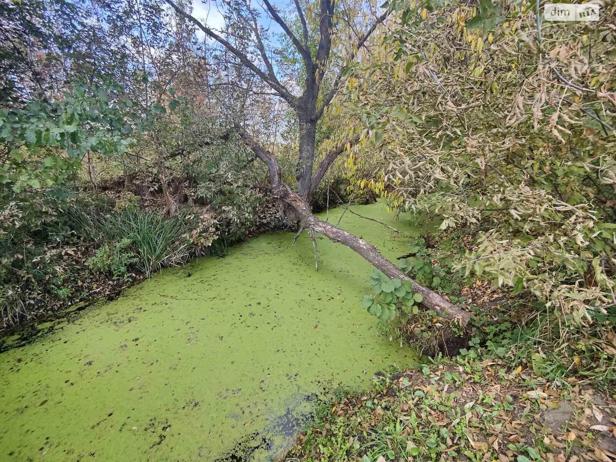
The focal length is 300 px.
breadth of the leafy green plant on bank at [390, 300] ... 1.6 feet.
the leafy green plant on bank at [390, 300] to the tree branch at [347, 236] straight line ... 4.0 feet.
camera proximity the shrub at [114, 260] vs the leafy green plant on bank at [390, 300] ... The leafy green plant on bank.
